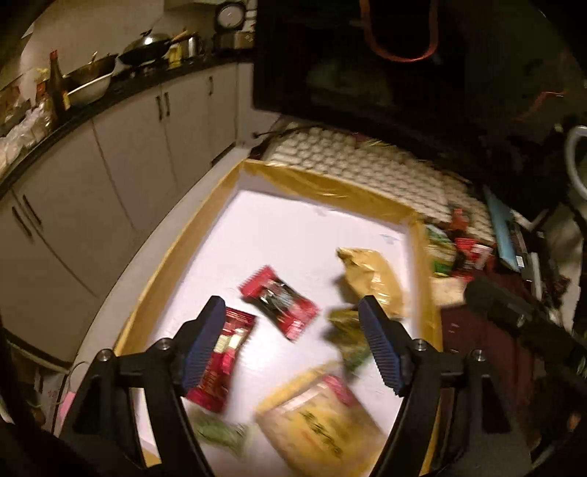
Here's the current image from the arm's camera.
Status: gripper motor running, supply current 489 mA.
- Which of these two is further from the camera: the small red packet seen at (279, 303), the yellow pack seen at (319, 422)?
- the small red packet
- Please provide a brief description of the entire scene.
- An open box with a white interior holds several wrapped packets, and the dark fingers of a gripper extend over it. A light-coloured keyboard and a large dark screen are behind the box, with more colourful packets to the right. Kitchen cabinets with a dark countertop and cookware are visible in the background on the left.
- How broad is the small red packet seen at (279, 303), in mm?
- 30 mm
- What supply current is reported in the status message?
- 489 mA
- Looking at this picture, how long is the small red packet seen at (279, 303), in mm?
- 63 mm
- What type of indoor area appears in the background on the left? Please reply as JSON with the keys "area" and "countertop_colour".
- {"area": "kitchen", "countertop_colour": "black"}
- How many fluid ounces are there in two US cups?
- There are 16 US fluid ounces in two US cups.
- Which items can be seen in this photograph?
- The photograph shows an open box, red and gold-coloured packets, a keyboard, a dark screen, a gripper, cabinets and cookware.
